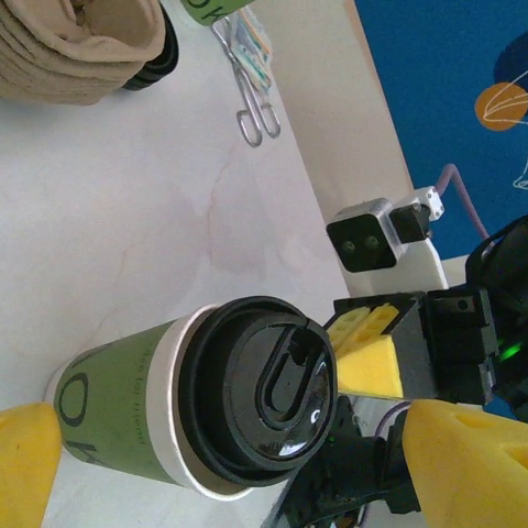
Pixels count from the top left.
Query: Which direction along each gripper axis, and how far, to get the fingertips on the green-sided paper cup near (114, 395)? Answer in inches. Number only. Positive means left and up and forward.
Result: 2.0, -2.7, 3.2
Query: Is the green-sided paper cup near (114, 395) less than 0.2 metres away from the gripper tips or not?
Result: yes
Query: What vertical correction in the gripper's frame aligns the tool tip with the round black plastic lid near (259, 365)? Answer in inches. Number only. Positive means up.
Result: -1.9
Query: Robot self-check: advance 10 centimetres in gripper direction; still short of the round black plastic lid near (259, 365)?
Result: no
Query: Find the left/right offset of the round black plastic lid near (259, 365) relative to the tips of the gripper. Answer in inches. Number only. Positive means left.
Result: -0.5
